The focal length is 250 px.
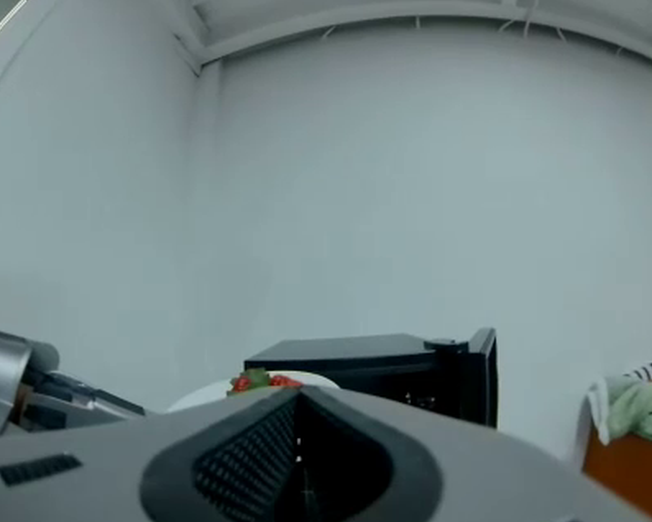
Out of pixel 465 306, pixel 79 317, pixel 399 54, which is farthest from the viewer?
pixel 399 54

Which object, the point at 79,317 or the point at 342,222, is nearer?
the point at 79,317

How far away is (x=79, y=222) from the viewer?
57.8cm

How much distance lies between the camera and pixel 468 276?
961mm

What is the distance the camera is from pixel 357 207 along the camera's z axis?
1.06 m

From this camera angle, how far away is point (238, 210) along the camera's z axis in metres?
1.13

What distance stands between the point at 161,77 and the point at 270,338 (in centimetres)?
139.5

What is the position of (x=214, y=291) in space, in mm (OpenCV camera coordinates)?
(-522, 145, 1087)

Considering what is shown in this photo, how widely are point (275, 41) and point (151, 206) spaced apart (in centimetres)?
128.2

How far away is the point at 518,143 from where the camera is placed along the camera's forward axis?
99.5 cm

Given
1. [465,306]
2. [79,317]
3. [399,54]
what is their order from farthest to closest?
[399,54]
[465,306]
[79,317]

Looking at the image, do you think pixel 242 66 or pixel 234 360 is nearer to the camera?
pixel 234 360

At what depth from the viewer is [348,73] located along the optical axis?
1.17 m

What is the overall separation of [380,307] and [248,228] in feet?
2.23

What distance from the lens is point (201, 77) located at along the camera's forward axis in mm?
1236

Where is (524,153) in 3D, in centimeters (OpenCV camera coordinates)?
(97.0, -51.0, 98.4)

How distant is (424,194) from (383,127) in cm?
38.7

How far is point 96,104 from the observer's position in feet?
1.95

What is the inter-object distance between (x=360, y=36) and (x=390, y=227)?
1.23m

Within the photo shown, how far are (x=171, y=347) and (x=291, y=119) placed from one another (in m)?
1.25

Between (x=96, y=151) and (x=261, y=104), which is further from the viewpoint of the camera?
(x=261, y=104)

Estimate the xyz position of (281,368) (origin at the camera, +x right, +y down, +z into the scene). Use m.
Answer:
(-0.080, 0.201, 0.436)

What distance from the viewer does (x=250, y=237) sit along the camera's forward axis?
1103 millimetres
